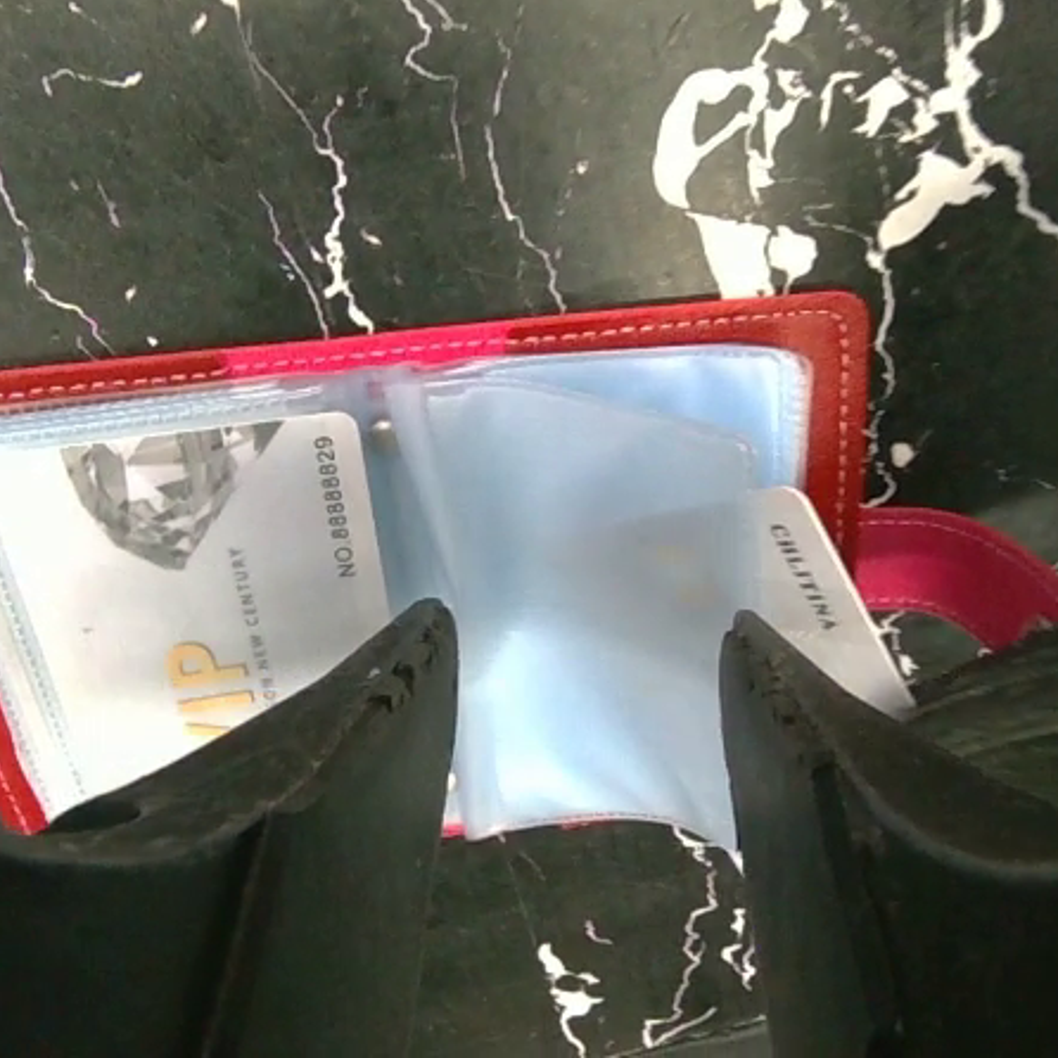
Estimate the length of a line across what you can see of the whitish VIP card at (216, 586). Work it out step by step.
True size ≈ 5.9 cm
Edges: (13, 622), (380, 558)
Size in the image = √((380 - 13)² + (622 - 558)²) = 373 px
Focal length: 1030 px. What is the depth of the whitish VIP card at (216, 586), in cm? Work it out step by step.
Depth = focal length · true size / size in the image = 1030 · 5.9 / 373 = 16.3 cm
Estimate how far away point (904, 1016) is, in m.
0.063
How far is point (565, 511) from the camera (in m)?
0.171
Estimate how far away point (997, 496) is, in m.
0.189
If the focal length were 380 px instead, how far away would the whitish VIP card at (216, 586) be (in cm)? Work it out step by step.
Depth = focal length · true size / size in the image = 380 · 5.9 / 373 = 6.0 cm
